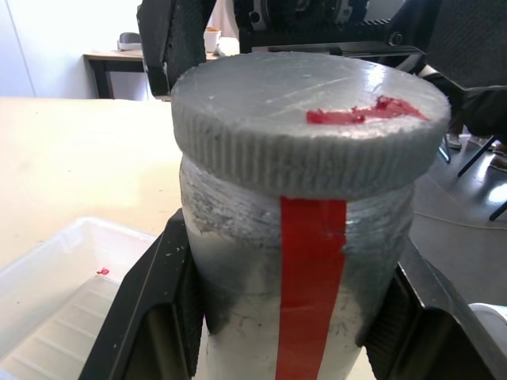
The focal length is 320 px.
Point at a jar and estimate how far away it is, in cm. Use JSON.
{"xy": [273, 278], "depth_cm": 5.6}
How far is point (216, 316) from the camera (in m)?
0.07
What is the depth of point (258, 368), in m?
0.07
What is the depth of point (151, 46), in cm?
7.6
